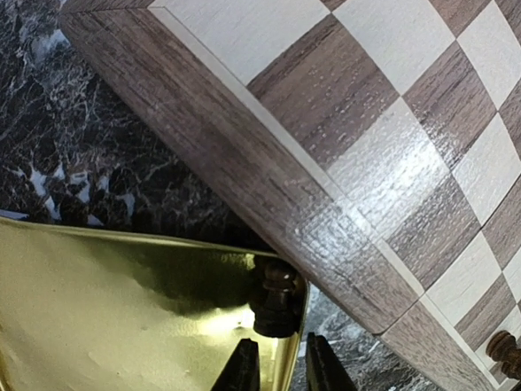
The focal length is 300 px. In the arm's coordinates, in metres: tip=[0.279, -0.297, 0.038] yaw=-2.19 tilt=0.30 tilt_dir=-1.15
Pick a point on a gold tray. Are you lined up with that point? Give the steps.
Gold tray: at (120, 316)
Where the gripper would land: (280, 338)
Offset right in the picture ≈ -0.063 m
Offset up in the picture ≈ 0.002 m
Picture right, in the arm's axes = (cos(yaw), sin(yaw)) = (cos(-2.19), sin(-2.19)) = (-0.580, -0.814)
Picture up, in the arm's axes = (-sin(yaw), cos(yaw)) = (0.814, -0.580)
Move = offset right × picture right + offset up × picture up = -0.063 × (-0.580, -0.814) + 0.002 × (0.814, -0.580) = (0.038, 0.050) m
Goal = tip + move = (0.279, -0.297) + (0.038, 0.050) = (0.317, -0.247) m
Length of the move = √(0.038² + 0.050²) = 0.063 m
Lined up (within 0.02 m)? 0.063 ≥ 0.02, so no
